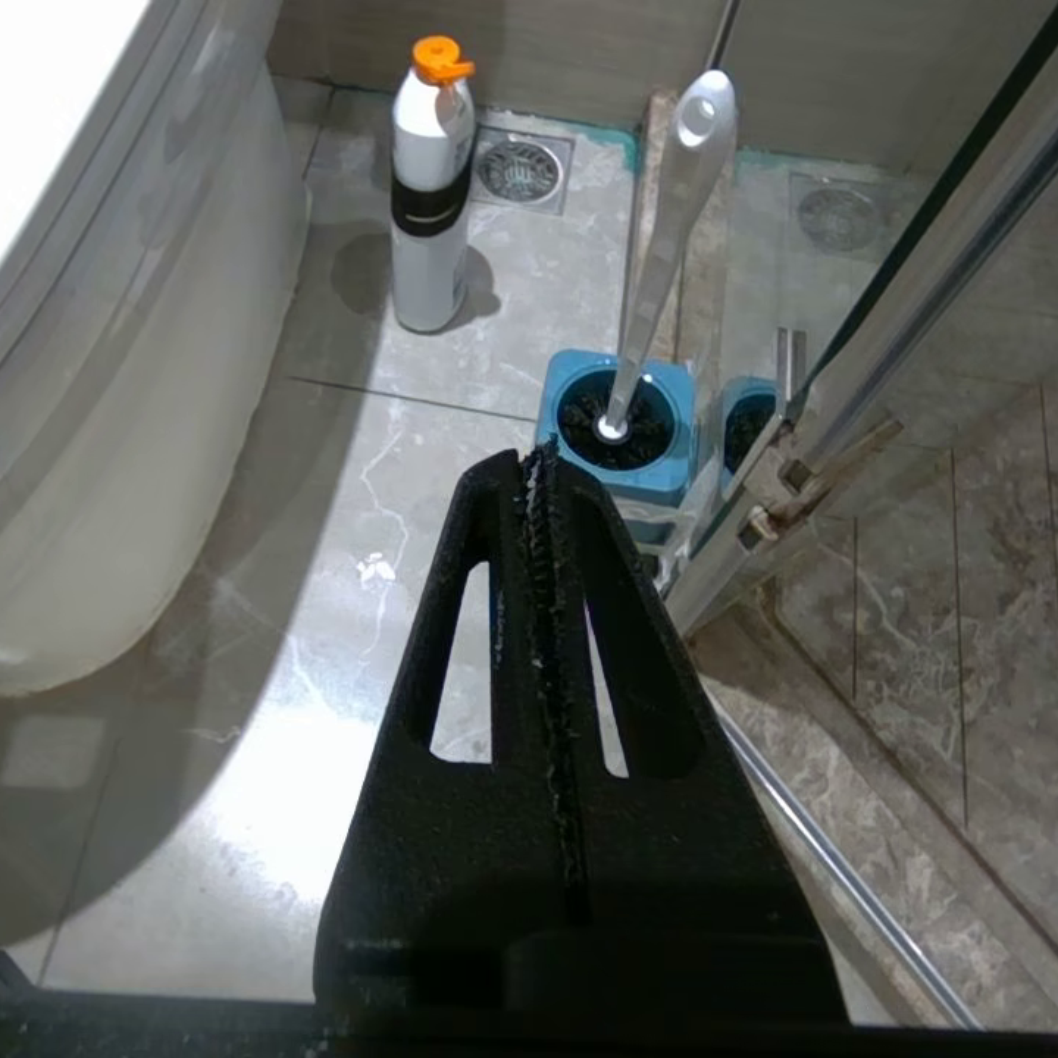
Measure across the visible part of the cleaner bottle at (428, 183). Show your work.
Physical size: about 5.8 cm
Edge pixels: (393, 183), (469, 185)
Apparent size = sqrt((469 - 393)^2 + (185 - 183)^2) = 76 px
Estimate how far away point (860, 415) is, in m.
0.377
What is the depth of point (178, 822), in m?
0.681
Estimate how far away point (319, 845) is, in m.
0.676
